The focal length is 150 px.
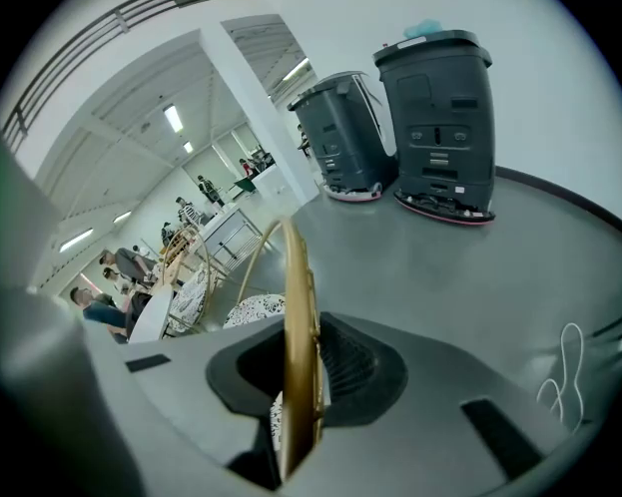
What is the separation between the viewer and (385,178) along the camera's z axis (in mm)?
1293

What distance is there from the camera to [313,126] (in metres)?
1.133

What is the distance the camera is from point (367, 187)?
1.268 metres

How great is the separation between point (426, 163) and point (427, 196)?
24.9 centimetres

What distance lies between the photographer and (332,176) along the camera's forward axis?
1.456 m

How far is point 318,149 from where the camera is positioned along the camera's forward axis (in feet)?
4.288

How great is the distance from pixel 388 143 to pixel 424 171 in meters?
0.576

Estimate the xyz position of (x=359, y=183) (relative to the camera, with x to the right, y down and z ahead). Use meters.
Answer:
(0.453, -0.607, 1.292)

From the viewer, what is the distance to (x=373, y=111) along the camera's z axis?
0.952 meters

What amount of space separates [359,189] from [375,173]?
215mm

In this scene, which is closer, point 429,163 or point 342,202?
point 429,163

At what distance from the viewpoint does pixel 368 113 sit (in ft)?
3.127

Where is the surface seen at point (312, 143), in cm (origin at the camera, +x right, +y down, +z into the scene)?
(1.5, -103.0, 129.3)

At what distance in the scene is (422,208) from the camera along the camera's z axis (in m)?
0.905

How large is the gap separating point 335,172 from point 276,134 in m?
0.796

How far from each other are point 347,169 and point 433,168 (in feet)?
2.389

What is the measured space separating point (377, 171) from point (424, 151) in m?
0.534

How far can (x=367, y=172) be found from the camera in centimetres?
119.8

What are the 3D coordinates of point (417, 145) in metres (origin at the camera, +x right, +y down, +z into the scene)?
(0.680, -0.657, 0.720)
